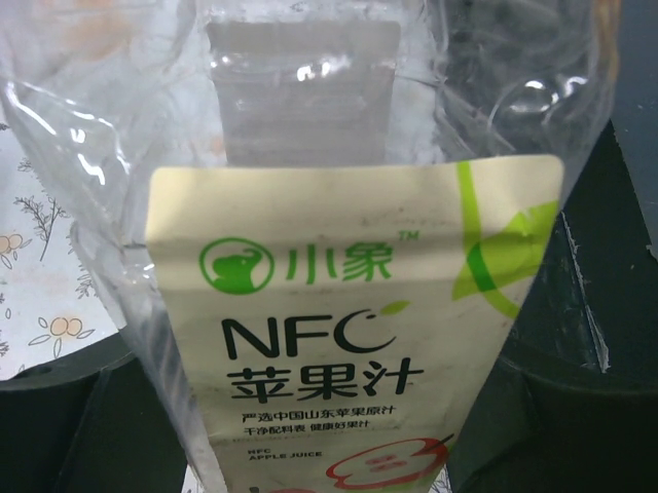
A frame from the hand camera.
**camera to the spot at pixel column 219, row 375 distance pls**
About 2.5 in

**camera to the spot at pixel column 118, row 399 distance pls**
About 3.1 in

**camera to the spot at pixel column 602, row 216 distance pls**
About 10.2 in

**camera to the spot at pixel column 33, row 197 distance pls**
About 9.3 in

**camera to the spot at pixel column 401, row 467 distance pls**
About 3.6 in

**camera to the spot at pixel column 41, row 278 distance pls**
About 8.7 in

